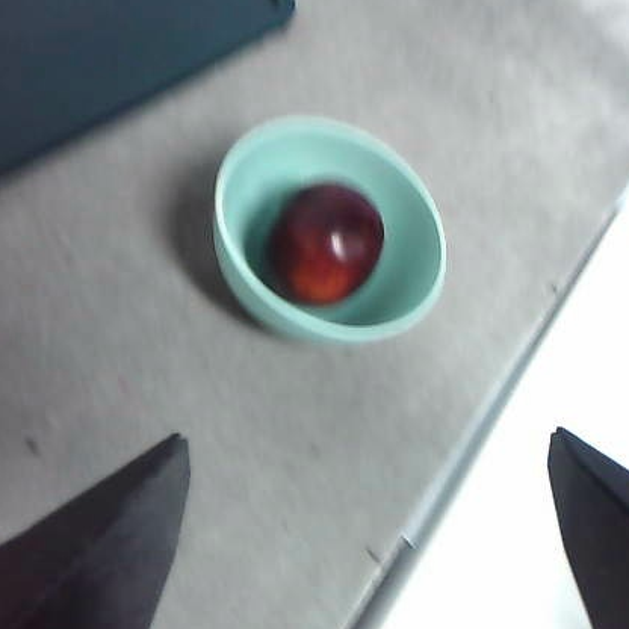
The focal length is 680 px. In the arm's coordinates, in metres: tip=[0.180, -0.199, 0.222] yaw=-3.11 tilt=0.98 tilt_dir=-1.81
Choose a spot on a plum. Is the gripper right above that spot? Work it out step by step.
Plum: at (325, 242)
Spot straight below the gripper: (189, 606)
Gap right in the image ≈ 0.035 m
Gap up in the image ≈ 0.156 m
Image right, in the arm's axes = (cos(yaw), sin(yaw)) = (cos(-3.11), sin(-3.11)) = (-1.000, -0.032)
Image up, in the arm's axes = (-sin(yaw), cos(yaw)) = (0.032, -1.000)
Move = gap right × image right + gap up × image up = 0.035 × (-1.000, -0.032) + 0.156 × (0.032, -1.000) = (-0.030, -0.157) m
Target = tip + move = (0.180, -0.199) + (-0.030, -0.157) = (0.150, -0.356) m
Length of the move = √((-0.030)² + (-0.157)²) = 0.160 m
Lined up (within 0.02 m)? 0.160 ≥ 0.02, so no
